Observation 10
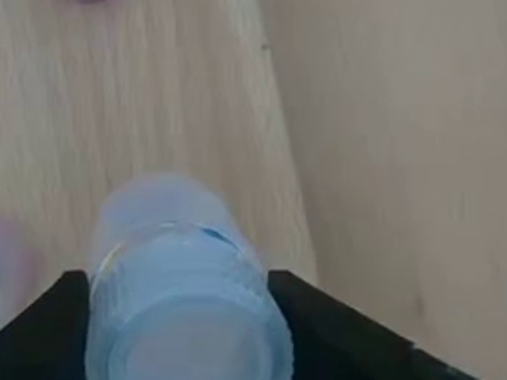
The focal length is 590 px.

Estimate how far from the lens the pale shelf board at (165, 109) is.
approx. 6.7 inches
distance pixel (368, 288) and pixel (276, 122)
approx. 3.1 inches
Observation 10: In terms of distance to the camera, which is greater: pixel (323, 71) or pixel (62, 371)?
pixel (323, 71)
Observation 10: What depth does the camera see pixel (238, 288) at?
approx. 3.5 inches
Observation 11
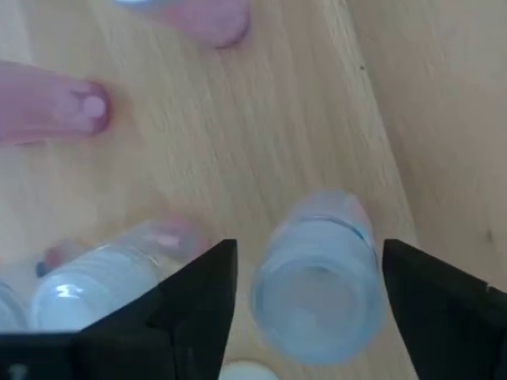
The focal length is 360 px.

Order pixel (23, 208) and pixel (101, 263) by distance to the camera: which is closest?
pixel (101, 263)
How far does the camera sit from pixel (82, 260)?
approx. 4.2 inches
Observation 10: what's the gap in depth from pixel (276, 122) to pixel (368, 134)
approx. 1.8 inches
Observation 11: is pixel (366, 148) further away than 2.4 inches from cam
yes
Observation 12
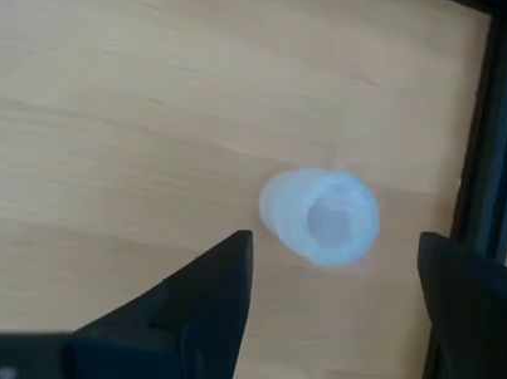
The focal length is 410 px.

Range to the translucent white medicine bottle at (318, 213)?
approx. 5.2 inches
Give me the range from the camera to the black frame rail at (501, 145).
approx. 7.5 inches
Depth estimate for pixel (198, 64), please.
approx. 7.3 inches
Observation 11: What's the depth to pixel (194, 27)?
approx. 4.3 inches
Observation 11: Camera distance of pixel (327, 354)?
approx. 3.4 inches
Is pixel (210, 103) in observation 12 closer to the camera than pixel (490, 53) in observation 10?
yes
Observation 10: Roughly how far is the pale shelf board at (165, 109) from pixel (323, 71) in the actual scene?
approx. 2.8 inches
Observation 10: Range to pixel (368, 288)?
approx. 8.7 inches
